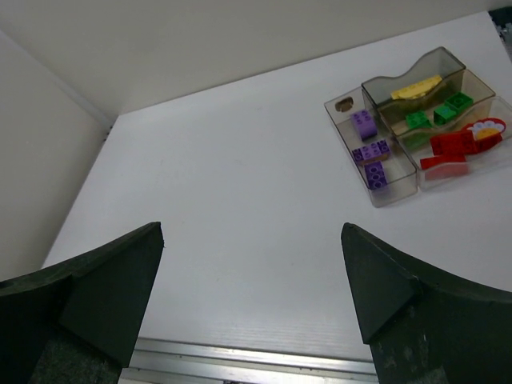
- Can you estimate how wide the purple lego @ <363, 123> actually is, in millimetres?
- It measures about 36mm.
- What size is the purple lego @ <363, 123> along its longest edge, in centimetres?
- I'd guess 5cm.
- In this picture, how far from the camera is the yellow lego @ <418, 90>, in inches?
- Looks like 24in.
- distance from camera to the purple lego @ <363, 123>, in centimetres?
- About 59cm.
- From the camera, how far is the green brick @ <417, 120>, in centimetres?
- Maybe 56cm.
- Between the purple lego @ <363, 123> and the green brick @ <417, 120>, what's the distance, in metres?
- Somewhere around 0.09m.
